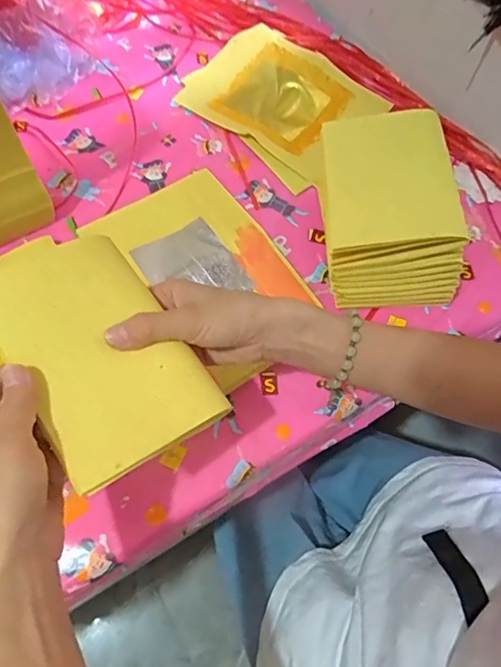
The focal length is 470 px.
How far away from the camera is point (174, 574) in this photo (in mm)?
1058

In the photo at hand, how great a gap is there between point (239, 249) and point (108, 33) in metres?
0.401

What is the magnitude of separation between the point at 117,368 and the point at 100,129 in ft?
1.244

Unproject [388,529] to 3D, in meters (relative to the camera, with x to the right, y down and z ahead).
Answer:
(0.149, 0.212, 0.507)

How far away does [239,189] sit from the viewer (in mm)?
533

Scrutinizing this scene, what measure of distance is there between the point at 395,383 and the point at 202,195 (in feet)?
0.961

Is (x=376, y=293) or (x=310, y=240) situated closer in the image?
(x=376, y=293)

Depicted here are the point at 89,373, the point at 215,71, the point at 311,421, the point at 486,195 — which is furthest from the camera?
the point at 215,71

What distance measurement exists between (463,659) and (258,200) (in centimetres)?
45.2

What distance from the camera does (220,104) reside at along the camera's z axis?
0.582m

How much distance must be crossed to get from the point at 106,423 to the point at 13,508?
68 millimetres

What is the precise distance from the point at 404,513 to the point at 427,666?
0.170m

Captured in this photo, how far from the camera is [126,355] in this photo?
31.7 centimetres

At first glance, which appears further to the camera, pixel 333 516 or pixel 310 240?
pixel 333 516

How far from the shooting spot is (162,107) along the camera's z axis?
58.8 cm

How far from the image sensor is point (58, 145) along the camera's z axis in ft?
1.801

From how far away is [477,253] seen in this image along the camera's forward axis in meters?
0.507

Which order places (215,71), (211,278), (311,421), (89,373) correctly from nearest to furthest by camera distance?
(89,373), (311,421), (211,278), (215,71)

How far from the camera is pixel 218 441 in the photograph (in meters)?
0.418

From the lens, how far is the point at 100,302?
33.2 centimetres

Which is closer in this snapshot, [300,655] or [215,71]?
[300,655]

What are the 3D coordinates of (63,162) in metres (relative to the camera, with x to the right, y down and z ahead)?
(-0.213, -0.194, 0.536)

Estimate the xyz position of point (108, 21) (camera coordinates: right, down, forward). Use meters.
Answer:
(-0.194, -0.425, 0.641)
